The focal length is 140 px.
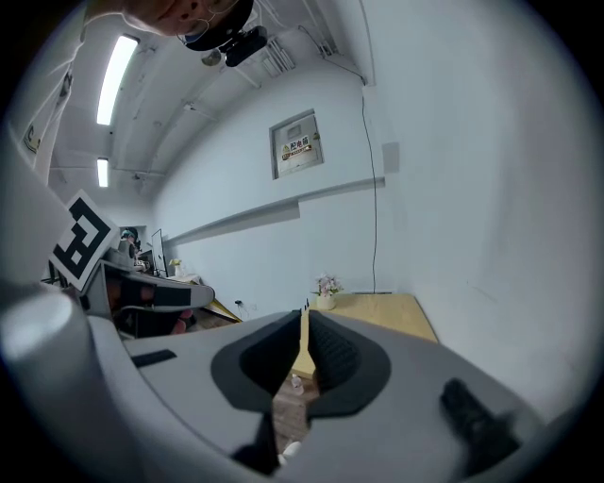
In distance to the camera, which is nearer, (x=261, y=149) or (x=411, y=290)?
(x=411, y=290)

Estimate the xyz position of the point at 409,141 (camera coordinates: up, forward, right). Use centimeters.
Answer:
(47.7, 50.0, 50.1)

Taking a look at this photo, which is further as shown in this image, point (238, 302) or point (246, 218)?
point (238, 302)

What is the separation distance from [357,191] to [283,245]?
0.799 metres

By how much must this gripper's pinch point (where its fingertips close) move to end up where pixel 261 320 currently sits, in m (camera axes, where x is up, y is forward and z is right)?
(0.000, -0.020, -0.021)

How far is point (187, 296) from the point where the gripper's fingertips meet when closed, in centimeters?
11.9

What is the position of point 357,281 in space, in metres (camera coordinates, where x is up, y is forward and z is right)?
(-0.301, 1.002, 0.399)

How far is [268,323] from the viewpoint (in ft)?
0.271

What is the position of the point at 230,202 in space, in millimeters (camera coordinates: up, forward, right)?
(433, 1451, -809)

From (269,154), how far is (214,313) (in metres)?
2.628

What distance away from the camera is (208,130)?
1.691 meters

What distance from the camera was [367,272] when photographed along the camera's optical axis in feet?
3.166

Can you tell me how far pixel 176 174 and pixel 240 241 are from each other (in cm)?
249.4

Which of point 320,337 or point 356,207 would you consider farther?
point 356,207

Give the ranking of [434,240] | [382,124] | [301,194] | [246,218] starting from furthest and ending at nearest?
1. [246,218]
2. [301,194]
3. [382,124]
4. [434,240]

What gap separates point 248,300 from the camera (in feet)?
5.394

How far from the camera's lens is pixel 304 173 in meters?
1.049

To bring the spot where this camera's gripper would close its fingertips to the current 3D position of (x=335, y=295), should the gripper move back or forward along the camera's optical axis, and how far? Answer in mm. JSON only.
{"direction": "forward", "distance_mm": 789}

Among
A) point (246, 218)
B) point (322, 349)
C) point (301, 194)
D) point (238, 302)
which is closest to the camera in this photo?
point (322, 349)

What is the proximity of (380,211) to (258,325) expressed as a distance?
1.019 meters

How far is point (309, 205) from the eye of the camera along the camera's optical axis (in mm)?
1110

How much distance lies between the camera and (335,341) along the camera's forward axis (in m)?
0.071

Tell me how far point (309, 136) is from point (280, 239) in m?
0.967

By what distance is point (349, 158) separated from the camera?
0.892 metres

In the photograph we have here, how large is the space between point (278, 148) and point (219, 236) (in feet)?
4.432

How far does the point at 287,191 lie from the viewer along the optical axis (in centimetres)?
112.3

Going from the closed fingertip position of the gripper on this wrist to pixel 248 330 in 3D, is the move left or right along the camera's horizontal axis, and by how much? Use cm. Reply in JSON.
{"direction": "left", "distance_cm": 2.5}
